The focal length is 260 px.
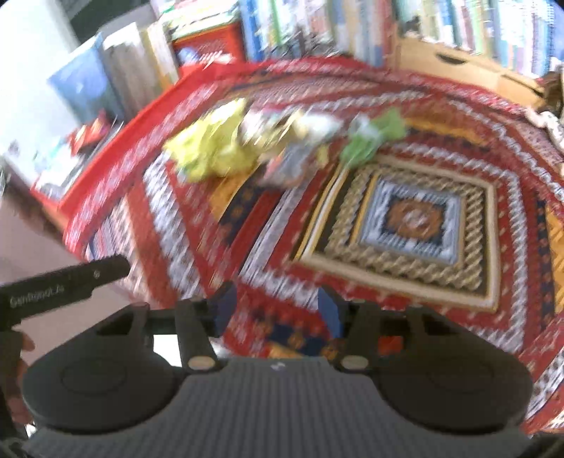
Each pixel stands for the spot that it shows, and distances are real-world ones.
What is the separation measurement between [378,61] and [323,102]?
244 mm

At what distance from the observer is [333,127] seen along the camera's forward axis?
36.6 cm

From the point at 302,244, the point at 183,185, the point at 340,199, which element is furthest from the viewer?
the point at 183,185

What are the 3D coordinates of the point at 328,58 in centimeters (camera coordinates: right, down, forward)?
(11.9, -39.7, 53.1)

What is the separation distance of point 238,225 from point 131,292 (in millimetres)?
169

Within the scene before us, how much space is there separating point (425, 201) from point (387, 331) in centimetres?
25.9

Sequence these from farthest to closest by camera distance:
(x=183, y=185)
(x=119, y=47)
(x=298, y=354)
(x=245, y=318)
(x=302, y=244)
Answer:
(x=119, y=47) → (x=183, y=185) → (x=302, y=244) → (x=245, y=318) → (x=298, y=354)

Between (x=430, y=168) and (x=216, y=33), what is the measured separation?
0.591 m

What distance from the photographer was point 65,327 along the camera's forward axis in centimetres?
59.2

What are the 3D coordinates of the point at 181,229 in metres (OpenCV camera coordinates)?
(-0.127, 0.007, 0.326)

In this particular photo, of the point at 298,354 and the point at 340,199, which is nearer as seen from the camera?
the point at 298,354

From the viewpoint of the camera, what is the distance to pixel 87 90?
436 mm

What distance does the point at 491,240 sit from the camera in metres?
0.235

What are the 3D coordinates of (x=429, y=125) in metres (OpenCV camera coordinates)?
(0.250, -0.163, 0.362)

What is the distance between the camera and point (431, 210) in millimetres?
275

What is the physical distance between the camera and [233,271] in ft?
0.919

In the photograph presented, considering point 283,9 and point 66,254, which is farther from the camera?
point 66,254

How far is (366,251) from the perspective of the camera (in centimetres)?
26.4

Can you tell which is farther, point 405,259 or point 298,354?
point 405,259

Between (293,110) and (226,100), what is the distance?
16.6cm

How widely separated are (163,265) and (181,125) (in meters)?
0.313

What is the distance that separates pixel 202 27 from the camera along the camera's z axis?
522 mm

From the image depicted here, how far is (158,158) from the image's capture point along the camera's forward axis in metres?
0.432
